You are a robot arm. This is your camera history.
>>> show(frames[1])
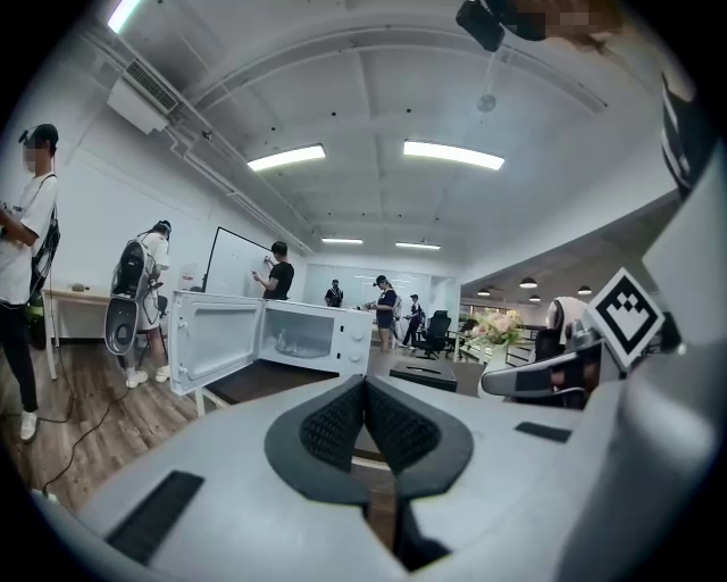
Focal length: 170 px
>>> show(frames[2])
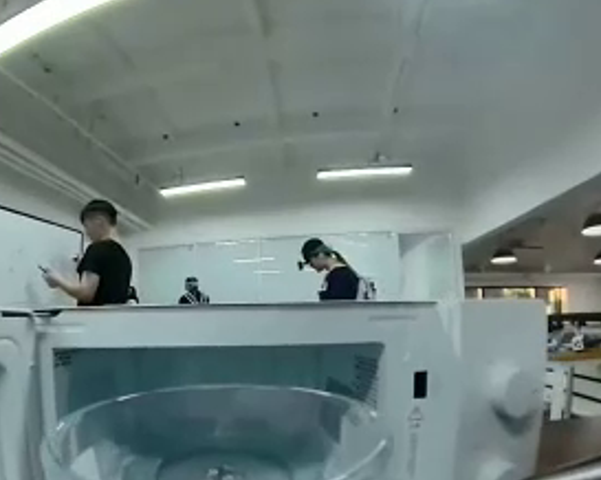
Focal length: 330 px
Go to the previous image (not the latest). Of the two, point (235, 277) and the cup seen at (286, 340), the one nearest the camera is the cup seen at (286, 340).
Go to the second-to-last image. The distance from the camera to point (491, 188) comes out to 2.9 m.
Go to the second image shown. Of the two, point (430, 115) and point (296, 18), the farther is point (430, 115).
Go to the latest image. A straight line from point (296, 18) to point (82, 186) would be 3.2 m long.
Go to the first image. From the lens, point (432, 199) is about 3.8 m away.
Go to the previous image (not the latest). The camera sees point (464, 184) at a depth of 3.1 m.
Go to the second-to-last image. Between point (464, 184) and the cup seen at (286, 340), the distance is 4.3 m.
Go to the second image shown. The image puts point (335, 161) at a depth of 6.0 m.
